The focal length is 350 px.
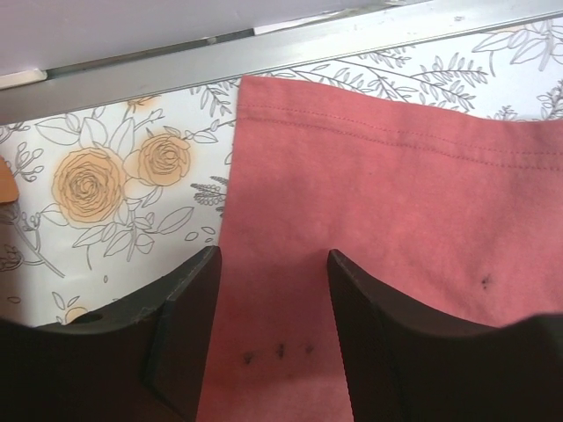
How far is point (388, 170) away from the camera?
0.155 metres

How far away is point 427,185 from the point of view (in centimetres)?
15.3

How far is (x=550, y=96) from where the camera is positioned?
0.493ft

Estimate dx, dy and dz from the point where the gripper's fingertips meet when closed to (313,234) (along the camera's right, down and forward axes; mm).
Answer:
(19, -9, 7)

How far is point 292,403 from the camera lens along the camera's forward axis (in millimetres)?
147

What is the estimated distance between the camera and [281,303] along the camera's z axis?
0.504 feet

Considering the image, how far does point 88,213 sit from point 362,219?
133 mm

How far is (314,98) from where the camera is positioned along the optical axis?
16.2 cm

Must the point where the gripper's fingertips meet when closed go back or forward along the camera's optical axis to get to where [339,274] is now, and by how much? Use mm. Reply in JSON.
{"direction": "back", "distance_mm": 29}

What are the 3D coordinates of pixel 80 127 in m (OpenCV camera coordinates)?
(-0.099, -0.044, 0.174)

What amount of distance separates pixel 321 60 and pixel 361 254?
9.4 centimetres

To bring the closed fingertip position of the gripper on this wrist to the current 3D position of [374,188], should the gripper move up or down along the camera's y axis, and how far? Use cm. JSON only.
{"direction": "up", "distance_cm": 3.0}

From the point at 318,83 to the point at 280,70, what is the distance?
0.065 ft

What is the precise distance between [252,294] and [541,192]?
133mm

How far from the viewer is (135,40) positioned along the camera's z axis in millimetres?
179

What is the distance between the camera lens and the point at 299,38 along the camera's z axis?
171 millimetres

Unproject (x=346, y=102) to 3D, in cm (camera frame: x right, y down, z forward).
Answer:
(3.3, -5.2, 16.0)

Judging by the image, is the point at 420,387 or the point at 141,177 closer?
the point at 420,387

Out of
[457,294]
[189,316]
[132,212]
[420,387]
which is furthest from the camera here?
[132,212]

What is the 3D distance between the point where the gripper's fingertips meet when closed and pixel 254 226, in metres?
0.018

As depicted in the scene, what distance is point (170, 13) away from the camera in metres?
0.165

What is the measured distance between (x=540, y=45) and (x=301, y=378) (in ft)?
0.597

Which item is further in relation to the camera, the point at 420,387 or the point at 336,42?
the point at 336,42

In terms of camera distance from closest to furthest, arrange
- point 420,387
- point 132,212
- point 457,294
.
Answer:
point 420,387 < point 457,294 < point 132,212

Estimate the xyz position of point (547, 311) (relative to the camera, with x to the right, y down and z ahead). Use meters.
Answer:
(0.113, 0.040, 0.141)

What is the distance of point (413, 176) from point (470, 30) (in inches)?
2.91

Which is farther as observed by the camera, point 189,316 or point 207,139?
point 207,139
